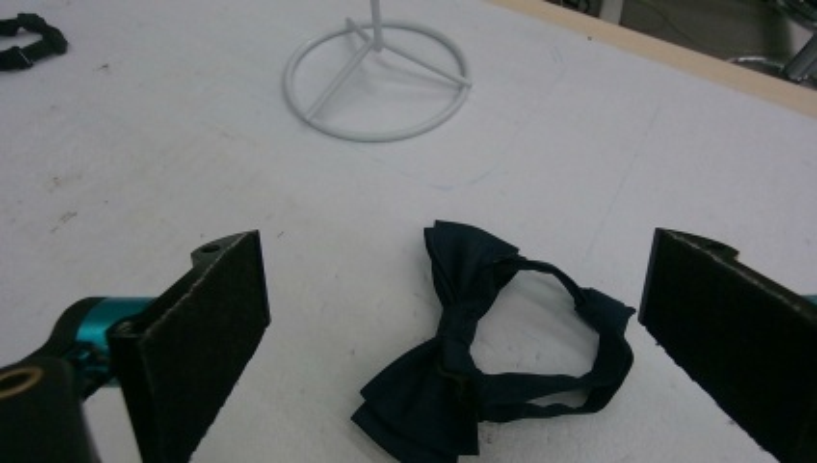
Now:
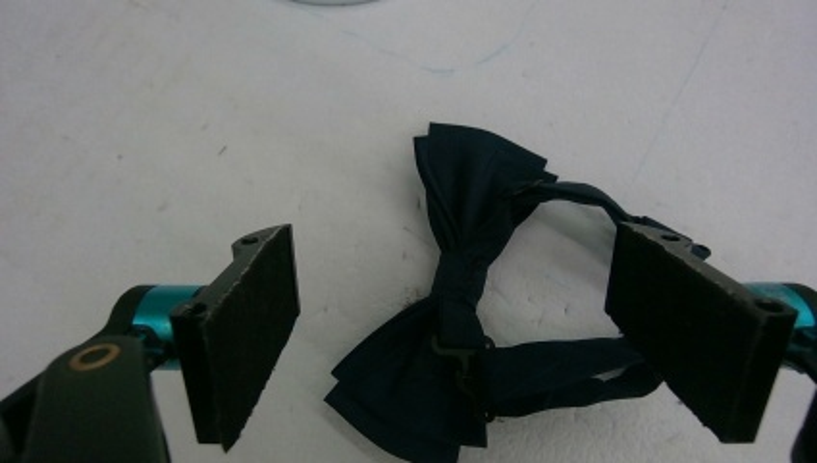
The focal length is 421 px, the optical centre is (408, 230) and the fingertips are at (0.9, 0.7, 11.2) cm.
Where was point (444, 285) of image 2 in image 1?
[445, 329]
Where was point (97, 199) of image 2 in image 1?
[181, 265]
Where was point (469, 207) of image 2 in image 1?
[464, 276]
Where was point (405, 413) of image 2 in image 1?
[415, 428]
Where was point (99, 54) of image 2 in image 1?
[195, 166]
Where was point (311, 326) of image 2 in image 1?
[341, 365]
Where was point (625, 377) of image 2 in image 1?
[581, 400]
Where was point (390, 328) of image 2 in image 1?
[402, 362]
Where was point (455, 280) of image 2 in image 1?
[454, 325]
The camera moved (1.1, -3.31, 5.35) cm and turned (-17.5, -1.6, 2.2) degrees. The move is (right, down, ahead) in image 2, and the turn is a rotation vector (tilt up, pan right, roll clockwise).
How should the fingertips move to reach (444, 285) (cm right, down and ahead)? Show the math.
Match in image 1: (445, 329)
Lens distortion: small
Without the rotation = (445, 329) rotated by (17.5, 1.6, -2.2) degrees = (457, 197)
Shift in y = 197 - 285 = -88 px
Pixels from centre = 197 - 230 = -33 px
Depth = (focal length * move down - pixels from centre * move ahead) / shift = (421 * (-3.31) - (-33) * 5.35) / (-88) = (-1393.51 - (-176.55)) / (-88) = -1216.96 / (-88) = 13.8 cm
Right of the camera = (x - centre x) * depth / focal length = (444 - 408) * 13.8 / 421 = 1.2 cm
Down from the camera = (y - centre y) * depth / focal length = (285 - 230) * 13.8 / 421 = 1.8 cm
Offset = (right, down, depth) - fingertips = (1.2, 1.8, 13.8) - (0.9, 0.7, 11.2) = (0.3, 1.1, 2.6) cm
Between the fingers? no
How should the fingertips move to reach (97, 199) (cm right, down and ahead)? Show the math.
Match in image 1: (181, 265)
Lens distortion: small
Without the rotation = (181, 265) rotated by (17.5, 1.6, -2.2) degrees = (191, 144)
Shift in x = 191 - 97 = 94 px
Pixels from centre = 191 - 408 = -217 px
Depth = (focal length * move right - pixels from centre * move ahead) / shift = (421 * 1.1 - (-217) * 5.35) / 94 = (463.1 - (-1160.95)) / 94 = 1624.05 / 94 = 17.3 cm
Right of the camera ~ -13.0 cm
Down from the camera ~ -1.3 cm
Offset = (right, down, depth) - fingertips = (-13.0, -1.3, 17.3) - (0.9, 0.7, 11.2) = (-13.9, -2.0, 6.1) cm
Between the fingers? no
